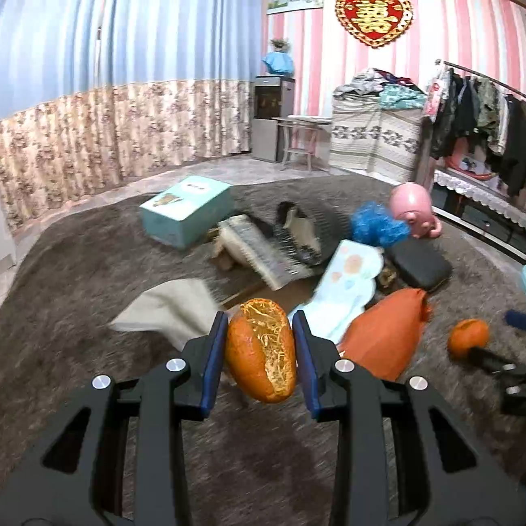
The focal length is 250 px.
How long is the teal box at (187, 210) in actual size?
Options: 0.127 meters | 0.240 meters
0.127 meters
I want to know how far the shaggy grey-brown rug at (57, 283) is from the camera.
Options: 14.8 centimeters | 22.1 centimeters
22.1 centimeters
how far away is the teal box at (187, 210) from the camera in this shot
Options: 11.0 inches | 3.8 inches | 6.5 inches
11.0 inches
